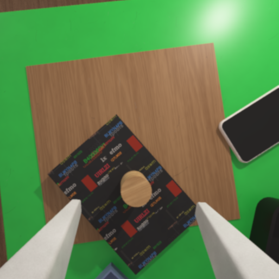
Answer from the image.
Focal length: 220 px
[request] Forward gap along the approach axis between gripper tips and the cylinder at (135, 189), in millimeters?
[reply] 73 mm
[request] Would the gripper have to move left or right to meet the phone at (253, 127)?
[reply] Right
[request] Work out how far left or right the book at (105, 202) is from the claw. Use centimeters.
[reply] Left: 4.1 cm
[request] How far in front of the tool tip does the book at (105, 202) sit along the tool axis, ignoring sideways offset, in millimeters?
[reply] 106 mm
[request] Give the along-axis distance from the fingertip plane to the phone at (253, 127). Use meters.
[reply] 0.170 m
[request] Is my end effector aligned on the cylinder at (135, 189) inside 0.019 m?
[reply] Nope
